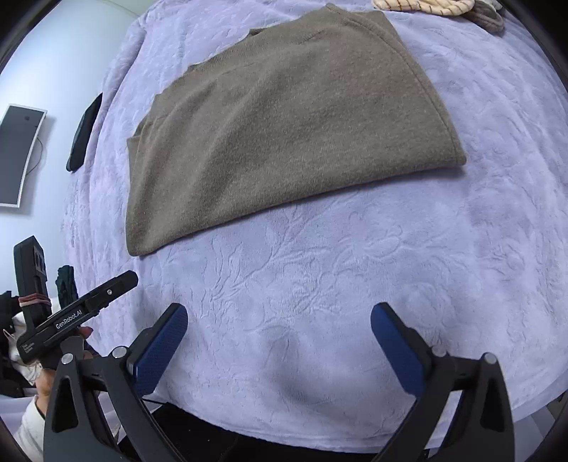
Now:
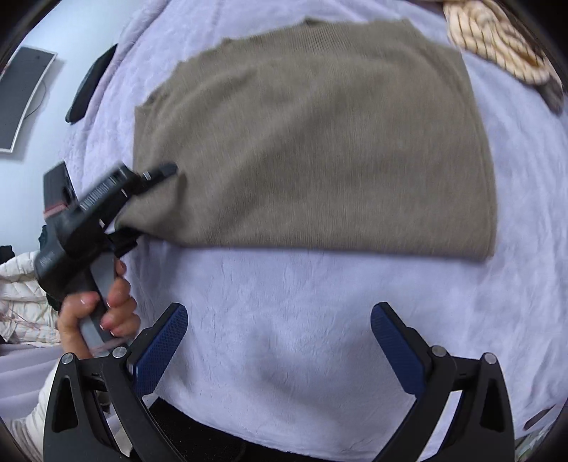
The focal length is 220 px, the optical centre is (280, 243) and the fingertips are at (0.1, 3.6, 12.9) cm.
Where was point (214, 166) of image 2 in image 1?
[194, 163]
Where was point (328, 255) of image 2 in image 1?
[301, 205]
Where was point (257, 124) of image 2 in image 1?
[221, 120]
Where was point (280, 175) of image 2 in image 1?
[244, 150]
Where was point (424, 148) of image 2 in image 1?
[360, 90]
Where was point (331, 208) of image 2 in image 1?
[291, 161]
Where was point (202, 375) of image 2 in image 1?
[208, 362]
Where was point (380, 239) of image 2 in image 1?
[340, 171]
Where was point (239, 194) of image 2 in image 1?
[214, 176]
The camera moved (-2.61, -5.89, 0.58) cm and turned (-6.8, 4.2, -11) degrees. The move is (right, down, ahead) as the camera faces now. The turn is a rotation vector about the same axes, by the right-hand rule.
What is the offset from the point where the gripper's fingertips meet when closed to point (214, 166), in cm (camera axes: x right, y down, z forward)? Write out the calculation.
Same point in image 1: (194, 163)
Lens distortion: too large to triangulate
Depth ≈ 18.2 cm
Right of the camera ≈ -5.9 cm
Down from the camera ≈ -6.9 cm
From the fingertips = (right, down, depth) − fingertips = (-5.9, -6.9, 18.2) − (0.1, 3.6, 12.9) = (-6.0, -10.5, 5.3) cm
Between the fingers? no
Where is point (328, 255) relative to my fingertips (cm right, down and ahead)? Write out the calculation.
Same point in image 1: (301, 205)
Lens distortion: small
Corrected for the turn = (301, 205) rotated by (6.8, -4.2, 11) degrees = (295, 181)
Shift in y = 181 − 255 = -74 px
Pixels from centre = 181 − 243 = -62 px
Depth = (focal length × move down − pixels from centre × move ahead) / shift = (220 × (-5.89) − (-62) × 0.58) / (-74) = (-1295.8 − (-35.96)) / (-74) = -1259.84 / (-74) = 17.0 cm
Right of the camera = (x − centre x) × depth / focal length = (328 − 280) × 17.0 / 220 = 3.7 cm
Down from the camera = (y − centre y) × depth / focal length = (255 − 243) × 17.0 / 220 = 0.9 cm
From the fingertips = (right, down, depth) − fingertips = (3.7, 0.9, 17.0) − (0.1, 3.6, 12.9) = (3.6, -2.7, 4.1) cm
Between the fingers? no
